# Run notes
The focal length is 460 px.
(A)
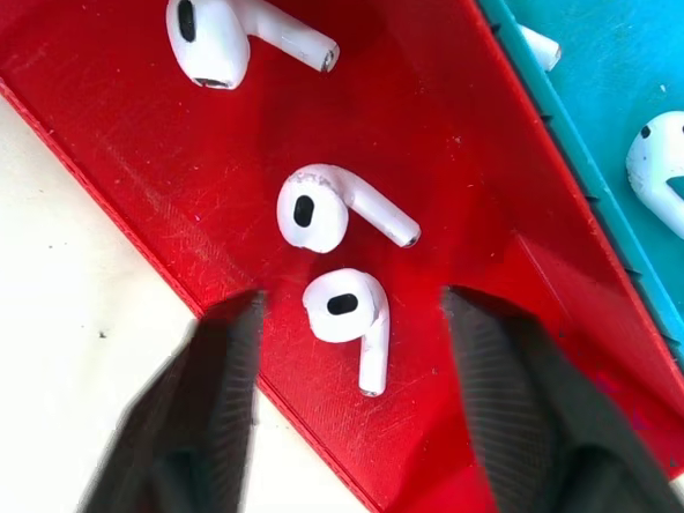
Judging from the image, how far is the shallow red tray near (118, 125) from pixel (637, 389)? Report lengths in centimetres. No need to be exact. 15
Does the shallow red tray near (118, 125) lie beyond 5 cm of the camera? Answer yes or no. yes
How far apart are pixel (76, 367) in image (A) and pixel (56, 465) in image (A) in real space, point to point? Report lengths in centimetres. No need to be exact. 3
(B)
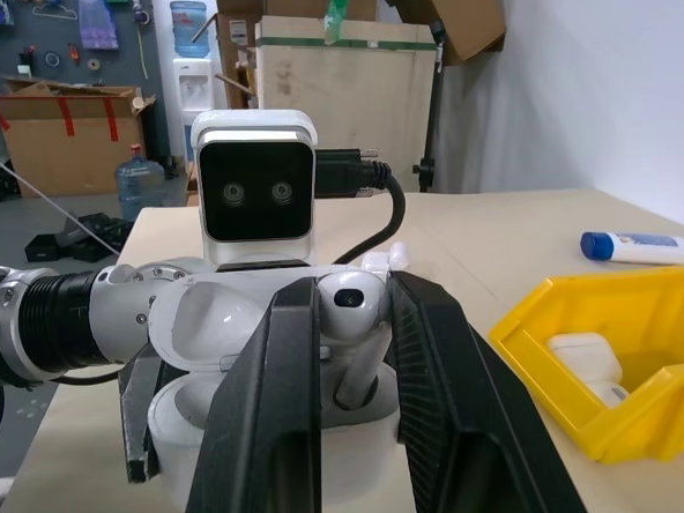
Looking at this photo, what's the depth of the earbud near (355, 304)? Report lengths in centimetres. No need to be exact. 9
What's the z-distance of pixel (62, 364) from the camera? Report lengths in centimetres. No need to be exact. 24
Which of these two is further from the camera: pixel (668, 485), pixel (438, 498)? pixel (668, 485)
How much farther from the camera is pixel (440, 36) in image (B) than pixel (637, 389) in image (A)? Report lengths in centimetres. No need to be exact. 98
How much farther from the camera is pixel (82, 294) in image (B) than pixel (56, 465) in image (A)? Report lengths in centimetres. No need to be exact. 11
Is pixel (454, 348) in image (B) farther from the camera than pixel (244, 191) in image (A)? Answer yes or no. no
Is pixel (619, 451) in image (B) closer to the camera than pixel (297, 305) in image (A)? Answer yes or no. no
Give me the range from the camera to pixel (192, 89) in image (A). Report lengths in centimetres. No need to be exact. 11
